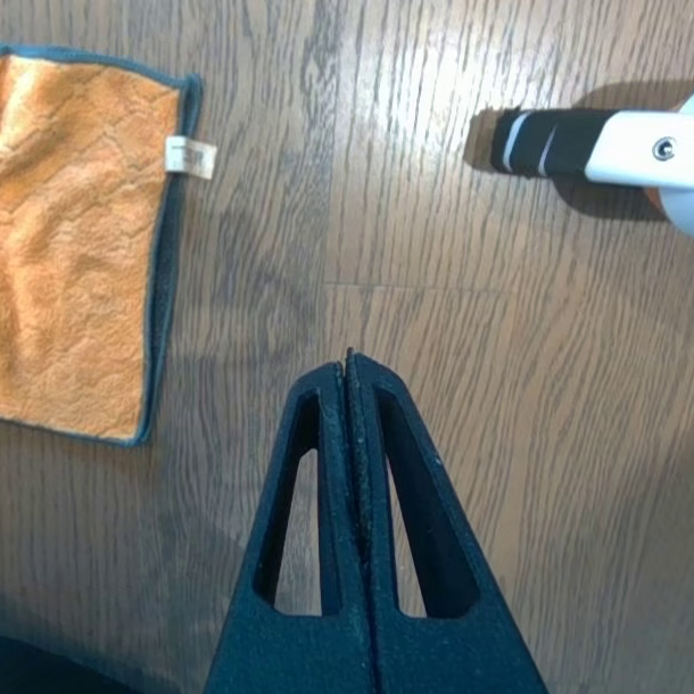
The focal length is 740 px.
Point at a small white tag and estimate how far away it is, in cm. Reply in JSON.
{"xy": [189, 155], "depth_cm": 43.6}
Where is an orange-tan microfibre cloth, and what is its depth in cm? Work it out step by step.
Pixel: (63, 189)
Opposite edges: (36, 425), (86, 53)
Span in the image = sqrt((86 - 36)**2 + (425 - 53)**2) = 375 px
True span ~ 23.5 cm
Distance from the camera = focal length * true span / span in the image = 740 * 23.5 / 375 = 46.4 cm
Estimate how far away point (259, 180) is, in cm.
45.0
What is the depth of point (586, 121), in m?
0.347
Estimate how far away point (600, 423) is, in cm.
50.3
